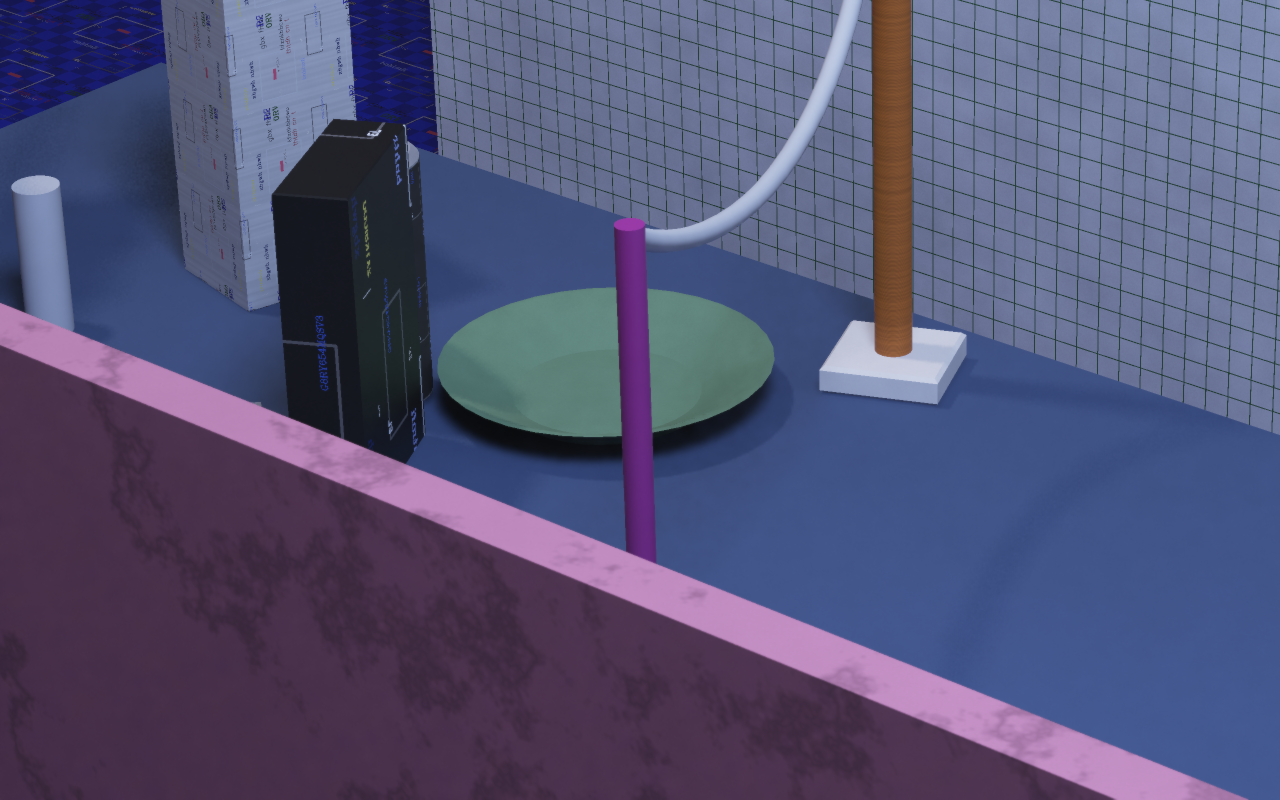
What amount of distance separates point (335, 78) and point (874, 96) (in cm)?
30.4

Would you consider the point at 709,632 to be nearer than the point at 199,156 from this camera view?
Yes

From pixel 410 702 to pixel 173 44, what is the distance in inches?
39.08

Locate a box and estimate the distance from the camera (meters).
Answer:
(351, 288), 1.890 meters

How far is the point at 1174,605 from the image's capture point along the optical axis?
6.064ft

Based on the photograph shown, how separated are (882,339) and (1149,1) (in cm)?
32.6

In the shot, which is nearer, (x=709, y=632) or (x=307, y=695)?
(x=709, y=632)

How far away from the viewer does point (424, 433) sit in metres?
2.018

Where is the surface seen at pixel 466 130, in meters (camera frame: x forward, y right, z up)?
(2.672, -0.112, 0.174)

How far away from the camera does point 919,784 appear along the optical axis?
3.491ft

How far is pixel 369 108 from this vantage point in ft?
15.551

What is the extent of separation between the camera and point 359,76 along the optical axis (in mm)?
4827

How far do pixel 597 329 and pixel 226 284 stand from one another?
207 mm

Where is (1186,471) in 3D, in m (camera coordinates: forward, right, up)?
(1.962, 0.260, -0.034)

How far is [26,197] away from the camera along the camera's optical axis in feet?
6.874

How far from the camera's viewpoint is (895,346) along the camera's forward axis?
80.48 inches

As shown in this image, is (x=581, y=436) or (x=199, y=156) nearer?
(x=581, y=436)

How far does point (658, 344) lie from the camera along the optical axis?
2087 millimetres
